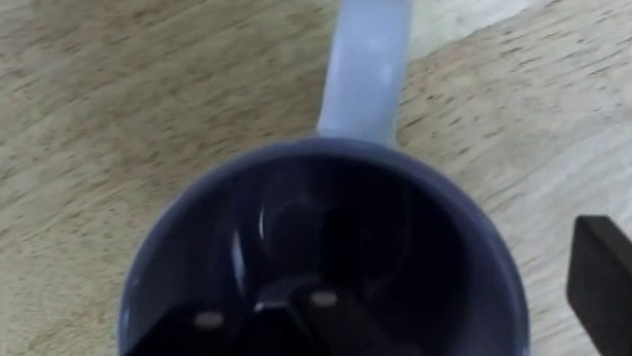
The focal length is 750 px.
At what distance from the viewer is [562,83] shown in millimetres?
266

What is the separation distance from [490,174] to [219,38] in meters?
0.109

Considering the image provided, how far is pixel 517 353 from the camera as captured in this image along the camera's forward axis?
15.0cm

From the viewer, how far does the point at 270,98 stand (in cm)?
27.3

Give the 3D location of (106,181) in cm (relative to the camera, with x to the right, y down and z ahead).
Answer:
(-7.7, 0.1, 28.1)

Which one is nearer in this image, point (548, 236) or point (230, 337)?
point (230, 337)

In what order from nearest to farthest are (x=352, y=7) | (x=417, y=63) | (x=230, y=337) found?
(x=230, y=337) < (x=352, y=7) < (x=417, y=63)

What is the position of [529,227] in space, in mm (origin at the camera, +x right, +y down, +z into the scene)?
(78, 18, 274)

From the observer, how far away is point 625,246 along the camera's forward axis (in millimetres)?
146

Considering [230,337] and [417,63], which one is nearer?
[230,337]

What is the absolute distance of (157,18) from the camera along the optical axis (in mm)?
271

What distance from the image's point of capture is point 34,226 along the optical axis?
285 mm

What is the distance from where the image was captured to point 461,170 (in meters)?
0.273

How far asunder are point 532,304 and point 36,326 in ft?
0.617

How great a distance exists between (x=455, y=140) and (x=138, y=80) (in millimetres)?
117

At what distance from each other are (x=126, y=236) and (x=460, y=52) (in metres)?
0.140

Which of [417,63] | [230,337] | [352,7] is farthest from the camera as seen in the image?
[417,63]

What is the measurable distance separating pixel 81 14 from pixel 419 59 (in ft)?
0.401

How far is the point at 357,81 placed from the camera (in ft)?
0.558

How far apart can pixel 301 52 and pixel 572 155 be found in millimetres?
104

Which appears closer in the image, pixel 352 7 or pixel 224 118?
pixel 352 7

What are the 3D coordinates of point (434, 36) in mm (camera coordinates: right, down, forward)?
(42, -50, 266)

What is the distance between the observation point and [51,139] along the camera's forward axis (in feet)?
0.919
